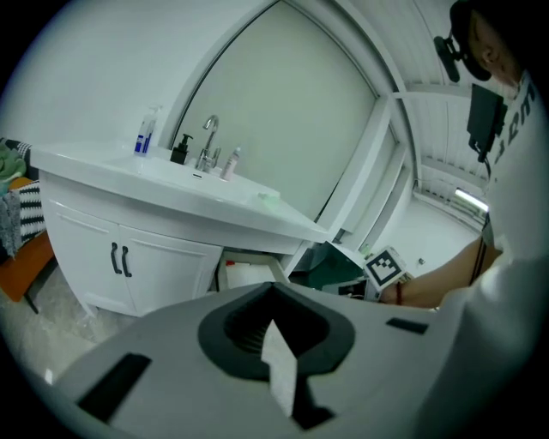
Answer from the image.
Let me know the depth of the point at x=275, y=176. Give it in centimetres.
106 cm.
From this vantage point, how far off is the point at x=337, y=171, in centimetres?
It's about 132 cm away.
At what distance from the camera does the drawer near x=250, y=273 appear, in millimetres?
It's 504 mm away.
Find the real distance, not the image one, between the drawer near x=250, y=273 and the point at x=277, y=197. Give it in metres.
~0.49 m
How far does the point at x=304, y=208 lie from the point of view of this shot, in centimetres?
138 cm from the camera.
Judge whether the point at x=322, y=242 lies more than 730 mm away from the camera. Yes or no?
no
